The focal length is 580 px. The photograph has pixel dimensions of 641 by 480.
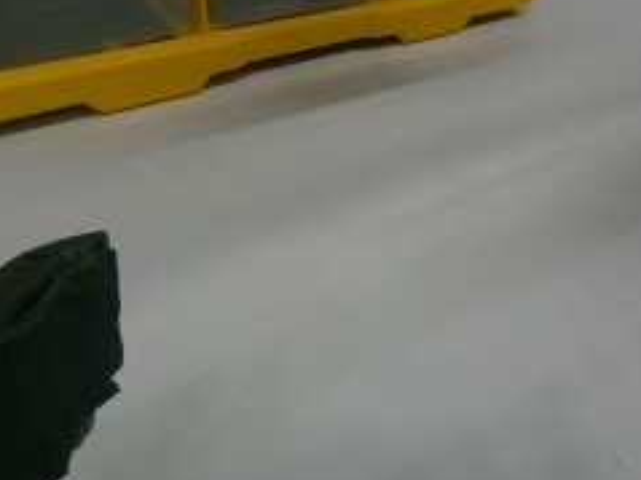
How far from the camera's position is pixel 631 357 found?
183 mm

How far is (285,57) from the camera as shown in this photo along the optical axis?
34.1 centimetres

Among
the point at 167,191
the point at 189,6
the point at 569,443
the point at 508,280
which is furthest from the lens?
the point at 189,6

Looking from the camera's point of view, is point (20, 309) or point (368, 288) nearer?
point (20, 309)

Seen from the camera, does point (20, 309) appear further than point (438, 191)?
No

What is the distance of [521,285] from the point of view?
206 mm

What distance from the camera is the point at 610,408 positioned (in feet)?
0.554

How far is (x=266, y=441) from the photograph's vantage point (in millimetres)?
158

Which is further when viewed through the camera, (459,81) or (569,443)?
(459,81)

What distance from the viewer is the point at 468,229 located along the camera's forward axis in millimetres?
229

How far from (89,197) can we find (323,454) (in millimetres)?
142

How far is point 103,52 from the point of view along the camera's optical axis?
277 millimetres

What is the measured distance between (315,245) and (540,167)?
0.392 ft

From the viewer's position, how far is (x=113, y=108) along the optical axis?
0.283 m

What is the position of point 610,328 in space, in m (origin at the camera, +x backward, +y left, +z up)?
(-0.192, -0.098, -0.030)

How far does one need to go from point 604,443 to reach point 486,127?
0.175 m

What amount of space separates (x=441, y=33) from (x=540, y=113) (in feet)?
0.347

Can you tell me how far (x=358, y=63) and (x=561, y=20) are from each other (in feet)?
0.591

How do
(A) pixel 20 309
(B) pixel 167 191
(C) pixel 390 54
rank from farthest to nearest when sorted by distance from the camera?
(C) pixel 390 54
(B) pixel 167 191
(A) pixel 20 309

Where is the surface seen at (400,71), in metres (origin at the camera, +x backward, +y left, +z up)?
(-0.337, -0.047, 0.099)

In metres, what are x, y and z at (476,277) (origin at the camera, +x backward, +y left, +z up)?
(-0.208, -0.056, -0.014)

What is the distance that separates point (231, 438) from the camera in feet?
0.518

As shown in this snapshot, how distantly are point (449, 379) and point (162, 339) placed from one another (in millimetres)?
89
